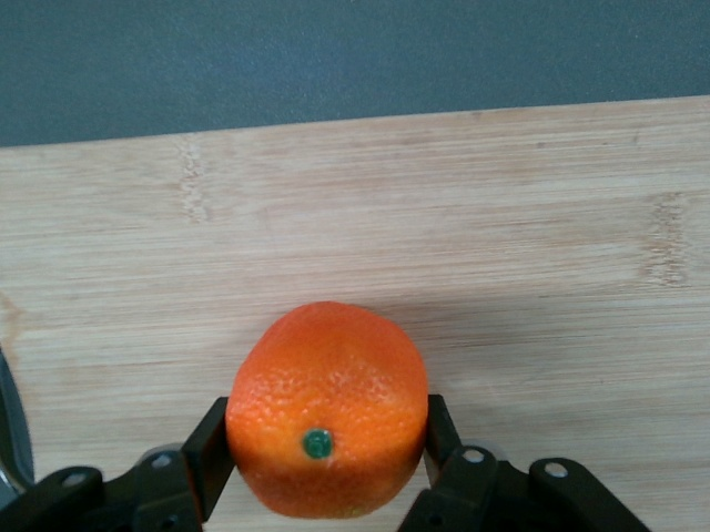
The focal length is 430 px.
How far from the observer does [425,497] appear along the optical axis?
8.9 cm

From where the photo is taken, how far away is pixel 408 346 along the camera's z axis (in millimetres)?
143

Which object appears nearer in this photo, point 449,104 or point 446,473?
point 446,473

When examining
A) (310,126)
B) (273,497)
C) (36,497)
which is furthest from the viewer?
(310,126)

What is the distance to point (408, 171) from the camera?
0.540 ft

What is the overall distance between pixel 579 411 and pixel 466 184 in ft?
0.345

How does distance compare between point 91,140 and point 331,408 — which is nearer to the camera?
point 331,408

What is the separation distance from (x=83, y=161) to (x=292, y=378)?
12.5cm

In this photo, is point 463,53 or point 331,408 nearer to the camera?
point 331,408

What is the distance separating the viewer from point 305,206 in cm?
16.8

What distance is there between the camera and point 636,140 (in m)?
0.160

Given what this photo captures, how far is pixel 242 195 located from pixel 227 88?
0.046 meters

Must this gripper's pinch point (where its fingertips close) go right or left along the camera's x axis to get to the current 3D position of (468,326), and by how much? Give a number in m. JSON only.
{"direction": "right", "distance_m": 0.055}

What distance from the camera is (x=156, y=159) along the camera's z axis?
0.167 metres

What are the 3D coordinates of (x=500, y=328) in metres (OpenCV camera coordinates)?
(0.057, 0.023, 0.172)

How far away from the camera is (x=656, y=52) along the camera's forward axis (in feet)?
0.551

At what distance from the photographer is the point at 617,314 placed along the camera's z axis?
0.557 feet

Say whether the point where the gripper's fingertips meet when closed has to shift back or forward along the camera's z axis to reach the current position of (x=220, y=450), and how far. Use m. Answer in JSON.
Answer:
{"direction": "back", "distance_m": 0.029}

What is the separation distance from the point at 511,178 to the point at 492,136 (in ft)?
0.058

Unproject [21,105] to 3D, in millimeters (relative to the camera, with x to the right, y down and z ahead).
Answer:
(-139, -68, 176)

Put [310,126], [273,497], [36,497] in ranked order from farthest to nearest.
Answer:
[310,126], [273,497], [36,497]

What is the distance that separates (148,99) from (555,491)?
0.194 meters

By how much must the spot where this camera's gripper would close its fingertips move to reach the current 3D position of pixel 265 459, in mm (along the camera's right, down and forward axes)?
(-15, -10, -45)

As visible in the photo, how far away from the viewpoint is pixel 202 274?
173 millimetres

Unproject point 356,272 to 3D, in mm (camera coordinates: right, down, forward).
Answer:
(-1, 1, 171)

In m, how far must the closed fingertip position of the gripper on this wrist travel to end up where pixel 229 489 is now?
0.062

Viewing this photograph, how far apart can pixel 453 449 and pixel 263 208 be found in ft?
0.359
